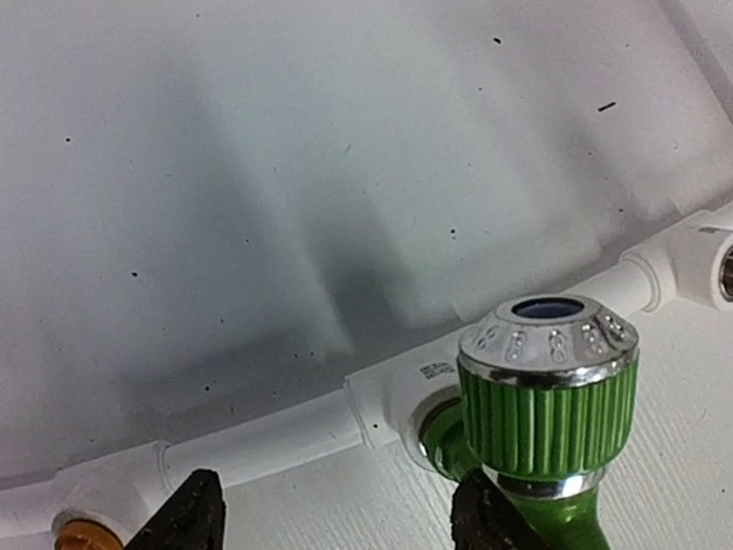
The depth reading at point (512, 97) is 25 centimeters.
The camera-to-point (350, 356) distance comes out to 23 centimeters.
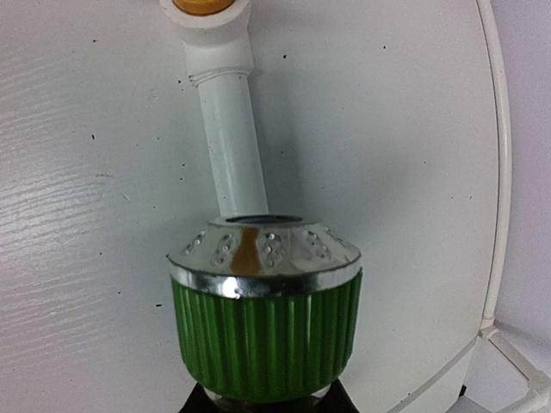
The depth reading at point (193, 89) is 15 centimeters.
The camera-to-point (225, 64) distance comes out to 14 centimeters.
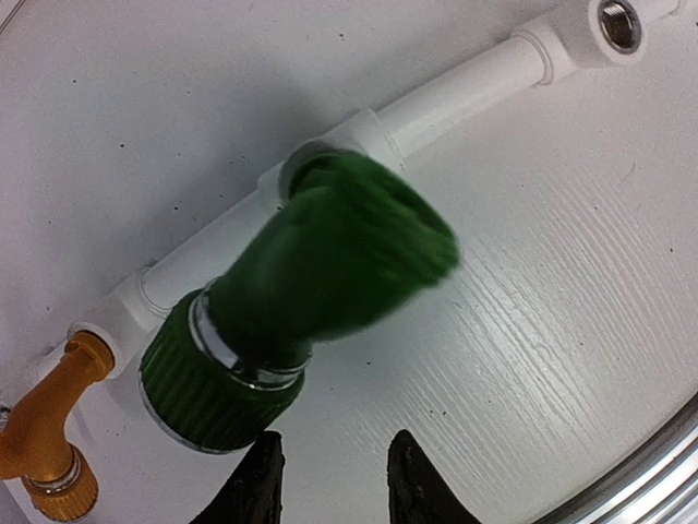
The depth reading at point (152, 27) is 21 centimeters.
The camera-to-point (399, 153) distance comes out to 16 centimeters.
